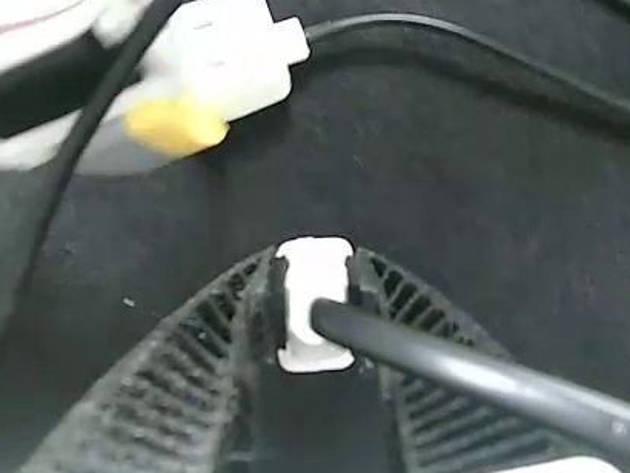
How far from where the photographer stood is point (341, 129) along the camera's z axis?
202 mm

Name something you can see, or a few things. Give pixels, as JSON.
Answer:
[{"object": "plug", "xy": [311, 309]}]

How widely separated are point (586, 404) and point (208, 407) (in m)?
0.048

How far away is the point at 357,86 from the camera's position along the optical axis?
204 mm

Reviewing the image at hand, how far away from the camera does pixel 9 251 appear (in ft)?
0.666

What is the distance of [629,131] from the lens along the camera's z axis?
19.7 centimetres

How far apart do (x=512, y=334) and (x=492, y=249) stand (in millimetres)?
24

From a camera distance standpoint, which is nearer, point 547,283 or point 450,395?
point 450,395

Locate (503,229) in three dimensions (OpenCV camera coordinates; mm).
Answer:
(53, -2, 195)

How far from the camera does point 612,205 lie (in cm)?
19.5

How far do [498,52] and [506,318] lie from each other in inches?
3.10

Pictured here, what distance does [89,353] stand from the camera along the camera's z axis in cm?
19.7

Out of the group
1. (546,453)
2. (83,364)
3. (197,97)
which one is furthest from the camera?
(83,364)

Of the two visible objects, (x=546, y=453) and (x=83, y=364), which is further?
(x=83, y=364)

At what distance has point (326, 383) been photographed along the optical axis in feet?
0.629

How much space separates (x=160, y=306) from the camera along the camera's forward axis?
0.198 meters

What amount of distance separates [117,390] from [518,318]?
124mm

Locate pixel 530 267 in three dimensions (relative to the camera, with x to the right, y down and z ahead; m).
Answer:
(0.061, 0.009, 0.193)
